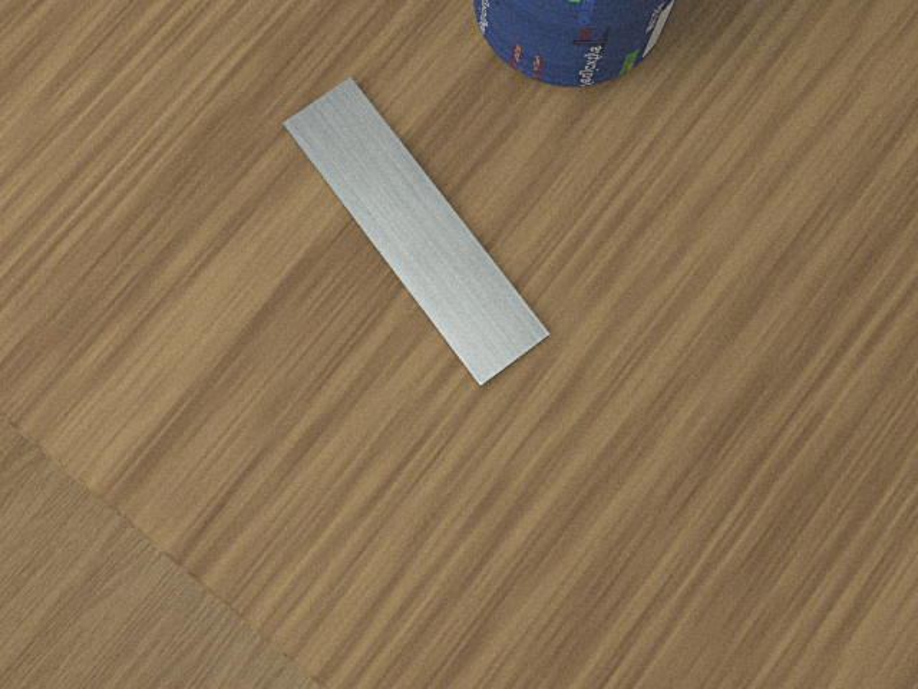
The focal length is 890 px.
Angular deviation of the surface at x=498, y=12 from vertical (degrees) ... 0
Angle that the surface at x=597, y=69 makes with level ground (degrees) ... 90
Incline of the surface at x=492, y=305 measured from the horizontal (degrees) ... 0
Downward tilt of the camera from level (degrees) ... 80
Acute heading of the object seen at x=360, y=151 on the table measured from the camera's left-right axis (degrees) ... 53
